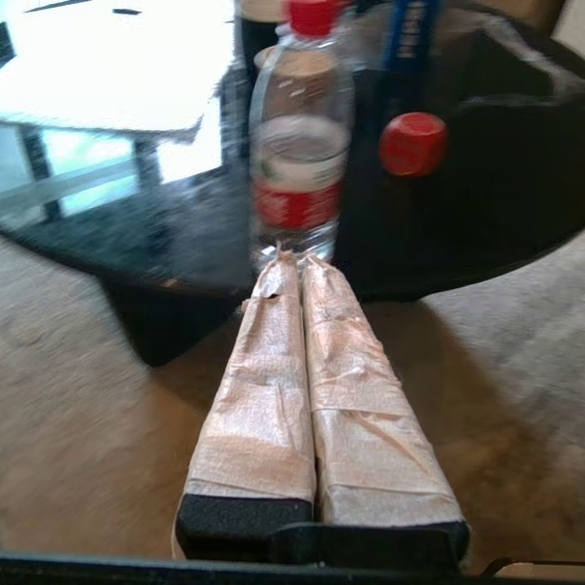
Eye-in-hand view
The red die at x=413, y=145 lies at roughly 0.528 metres from the camera.
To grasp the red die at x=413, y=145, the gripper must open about 0.067 metres.
